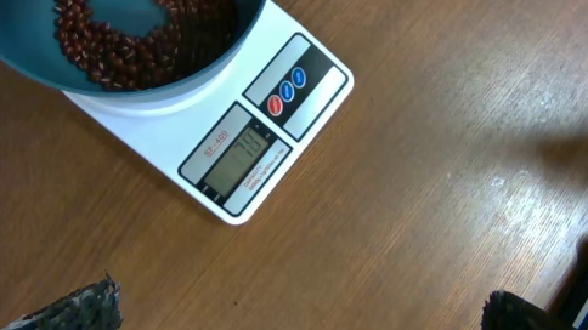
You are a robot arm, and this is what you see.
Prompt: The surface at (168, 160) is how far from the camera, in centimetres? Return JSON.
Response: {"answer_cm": 28.3}

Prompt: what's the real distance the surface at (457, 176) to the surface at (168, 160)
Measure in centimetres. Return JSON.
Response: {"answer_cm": 23.3}

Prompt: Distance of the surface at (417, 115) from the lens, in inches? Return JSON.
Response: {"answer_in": 13.1}

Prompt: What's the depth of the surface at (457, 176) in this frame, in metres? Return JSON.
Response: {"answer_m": 0.330}

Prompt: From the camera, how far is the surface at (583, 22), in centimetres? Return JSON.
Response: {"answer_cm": 36.3}

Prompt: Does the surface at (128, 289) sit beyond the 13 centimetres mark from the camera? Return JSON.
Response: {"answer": true}

